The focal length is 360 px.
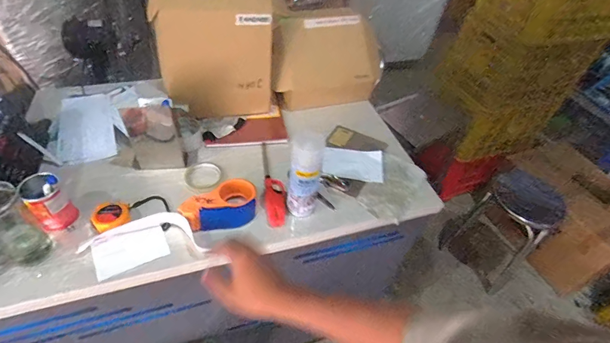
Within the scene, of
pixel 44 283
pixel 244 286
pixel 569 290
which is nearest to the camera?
pixel 244 286

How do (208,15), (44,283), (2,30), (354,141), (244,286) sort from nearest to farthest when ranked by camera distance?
(244,286) → (44,283) → (208,15) → (354,141) → (2,30)

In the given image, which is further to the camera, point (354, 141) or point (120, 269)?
point (354, 141)

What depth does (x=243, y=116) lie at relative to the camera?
3.336ft

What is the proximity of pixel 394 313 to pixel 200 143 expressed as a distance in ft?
2.213

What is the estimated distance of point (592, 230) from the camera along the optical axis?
1446mm

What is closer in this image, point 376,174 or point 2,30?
point 376,174

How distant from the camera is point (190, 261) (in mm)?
720

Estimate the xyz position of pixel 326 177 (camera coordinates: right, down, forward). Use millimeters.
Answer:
(53, 14, 892)

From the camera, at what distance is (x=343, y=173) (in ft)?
2.962

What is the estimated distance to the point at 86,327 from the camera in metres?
0.782

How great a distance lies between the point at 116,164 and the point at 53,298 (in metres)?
0.327

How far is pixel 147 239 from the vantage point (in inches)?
29.22

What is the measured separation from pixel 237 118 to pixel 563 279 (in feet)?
5.305

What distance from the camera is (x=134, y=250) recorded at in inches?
28.54

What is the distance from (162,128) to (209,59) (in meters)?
0.210

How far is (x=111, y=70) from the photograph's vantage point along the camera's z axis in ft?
4.344

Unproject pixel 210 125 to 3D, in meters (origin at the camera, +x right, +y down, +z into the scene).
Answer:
(-0.252, -0.124, 0.958)

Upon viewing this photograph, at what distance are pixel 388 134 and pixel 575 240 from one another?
1025 millimetres

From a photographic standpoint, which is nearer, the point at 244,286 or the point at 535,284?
the point at 244,286

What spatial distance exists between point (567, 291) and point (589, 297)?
11.2cm

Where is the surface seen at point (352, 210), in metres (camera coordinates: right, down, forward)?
(0.112, 0.091, 0.844)

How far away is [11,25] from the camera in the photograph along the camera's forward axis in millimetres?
1965
